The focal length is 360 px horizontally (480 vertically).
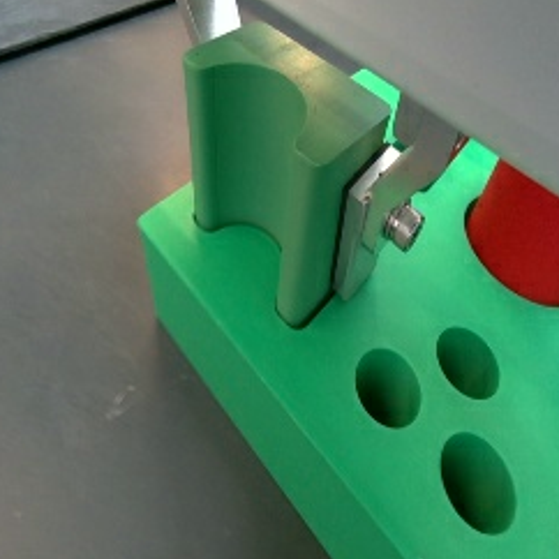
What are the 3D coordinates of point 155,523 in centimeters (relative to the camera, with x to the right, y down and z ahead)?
(-4.8, 7.0, 13.7)

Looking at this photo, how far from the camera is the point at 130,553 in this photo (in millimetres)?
131

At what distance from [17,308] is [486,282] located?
0.22m

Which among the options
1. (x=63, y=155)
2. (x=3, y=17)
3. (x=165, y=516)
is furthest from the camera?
(x=3, y=17)

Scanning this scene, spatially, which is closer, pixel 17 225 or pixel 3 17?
pixel 17 225

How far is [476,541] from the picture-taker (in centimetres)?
9.7

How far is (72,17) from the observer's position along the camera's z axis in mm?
315

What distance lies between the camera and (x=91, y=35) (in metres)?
0.32

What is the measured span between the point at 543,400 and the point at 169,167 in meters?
0.22

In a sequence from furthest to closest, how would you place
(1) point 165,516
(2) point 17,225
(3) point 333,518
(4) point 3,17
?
(4) point 3,17 > (2) point 17,225 > (1) point 165,516 > (3) point 333,518

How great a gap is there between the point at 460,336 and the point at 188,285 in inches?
4.00

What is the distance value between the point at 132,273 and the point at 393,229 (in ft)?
0.47

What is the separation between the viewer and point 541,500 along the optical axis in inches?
4.07

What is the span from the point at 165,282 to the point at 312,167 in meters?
0.09

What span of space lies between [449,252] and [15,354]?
0.20 m

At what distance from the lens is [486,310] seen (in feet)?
0.45

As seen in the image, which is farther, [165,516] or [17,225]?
[17,225]

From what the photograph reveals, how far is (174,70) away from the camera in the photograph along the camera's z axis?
0.31 meters

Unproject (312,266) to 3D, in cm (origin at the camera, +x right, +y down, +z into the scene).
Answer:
(1.1, -0.3, 11.4)

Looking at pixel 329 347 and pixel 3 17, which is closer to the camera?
pixel 329 347

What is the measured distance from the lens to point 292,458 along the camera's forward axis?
0.405 feet

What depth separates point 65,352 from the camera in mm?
168

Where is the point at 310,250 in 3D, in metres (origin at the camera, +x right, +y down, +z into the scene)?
(0.009, -0.007, 0.109)
